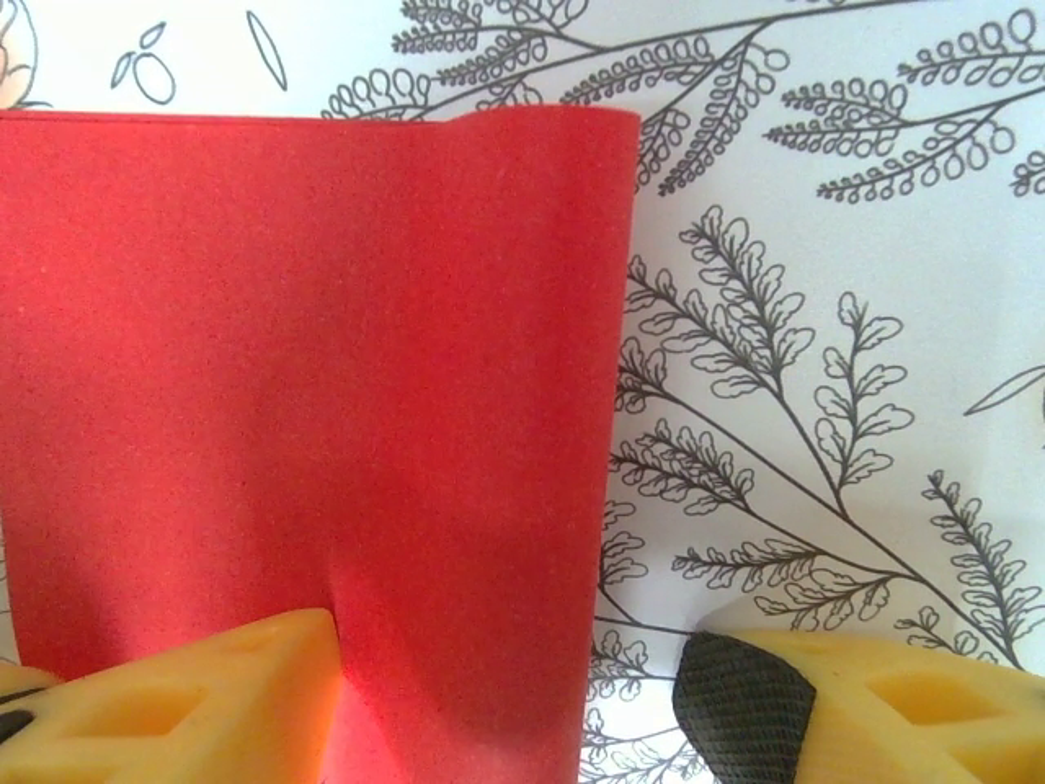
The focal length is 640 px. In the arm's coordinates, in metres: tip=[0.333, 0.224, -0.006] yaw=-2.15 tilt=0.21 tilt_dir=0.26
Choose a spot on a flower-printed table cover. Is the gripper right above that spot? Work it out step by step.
Flower-printed table cover: pixel (828, 456)
Where the gripper would land: (535, 634)
Error right in the image ~ 0.036 m
Error up in the image ~ 0.032 m
Image right, in the arm's axes = (cos(yaw), sin(yaw)) = (cos(-2.15), sin(-2.15)) = (-0.547, -0.837)
Image up, in the arm's axes = (-sin(yaw), cos(yaw)) = (0.837, -0.547)
Move = error right * image right + error up * image up = 0.036 * (-0.547, -0.837) + 0.032 * (0.837, -0.547) = (0.007, -0.048) m
New position = tip + move = (0.333, 0.224) + (0.007, -0.048) = (0.340, 0.176) m
Distance to move = sqrt(0.007**2 + (-0.048)**2) = 0.049 m
Lined up (within 0.02 m)? 0.049 >= 0.02, so no
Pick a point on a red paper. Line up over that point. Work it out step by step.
Red paper: pixel (311, 350)
Where the gripper would land: (535, 634)
Error right in the image ~ -0.027 m
Error up in the image ~ 0.043 m
Image right, in the arm's axes = (cos(yaw), sin(yaw)) = (cos(-2.15), sin(-2.15)) = (-0.547, -0.837)
Image up, in the arm's axes = (-sin(yaw), cos(yaw)) = (0.837, -0.547)
Move = error right * image right + error up * image up = -0.027 * (-0.547, -0.837) + 0.043 * (0.837, -0.547) = (0.051, -0.001) m
New position = tip + move = (0.333, 0.224) + (0.051, -0.001) = (0.384, 0.223) m
Distance to move = sqrt(0.051**2 + (-0.001)**2) = 0.051 m
Lined up to begin with (within 0.02 m)? 0.051 >= 0.02, so no
